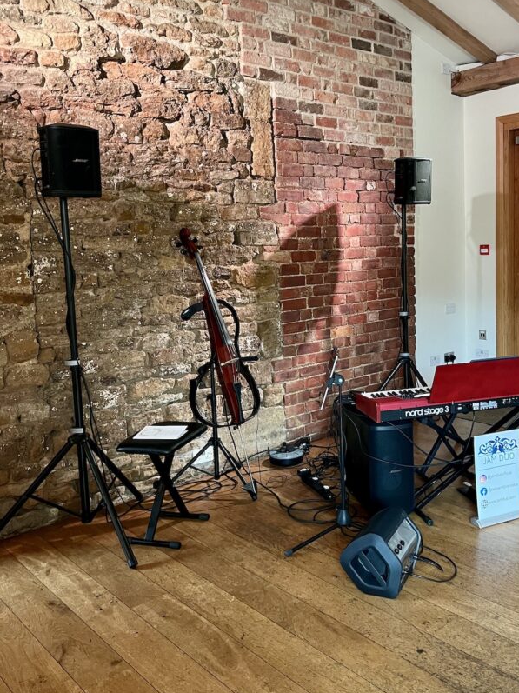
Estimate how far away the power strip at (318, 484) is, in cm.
376.4
